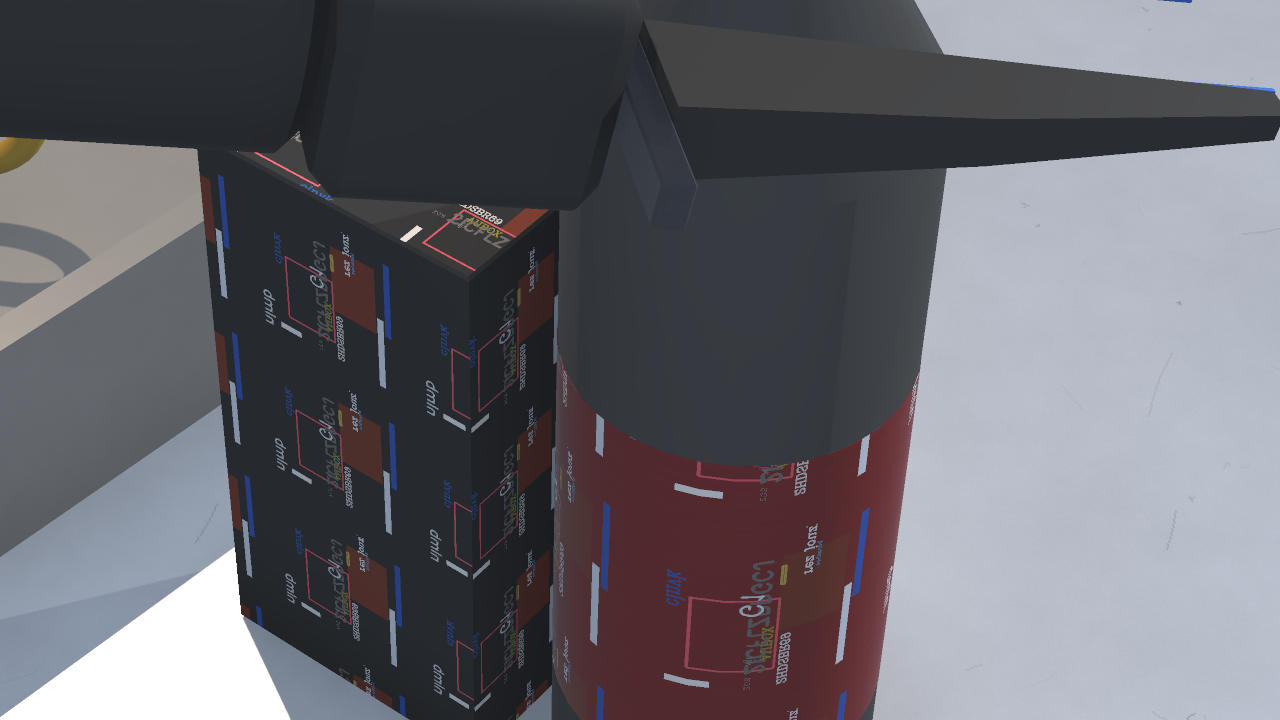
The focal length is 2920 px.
Q1. Tell me how far it is between the spot at pixel [169, 204] and the box @ [389, 431]. Give it in millimetres. Roughly is fine.
A1. 255 mm

Q2. Tell me how far it is between the spot at pixel [56, 233] and the spot at pixel [569, 330]. Give it in millimetres. Roughly is fine.
A2. 324 mm

Q3. Tell me how far it is between the spot at pixel [1045, 112] and the spot at pixel [721, 667]. Give it in millimetres. Roughly is fine.
A3. 266 mm

Q4. Tell me how far it is between the spot at pixel [1050, 49] and the spot at pixel [161, 189]. Give it in millimetres. Roughly is fine.
A4. 320 mm

Q5. What's nearer the camera in this picture, the spot at pixel [169, 204] or the spot at pixel [721, 667]?
A5. the spot at pixel [721, 667]

Q6. What's the camera depth reading for the box @ [389, 431]? Give it in millimetres. Roughly is fine.
A6. 738 mm

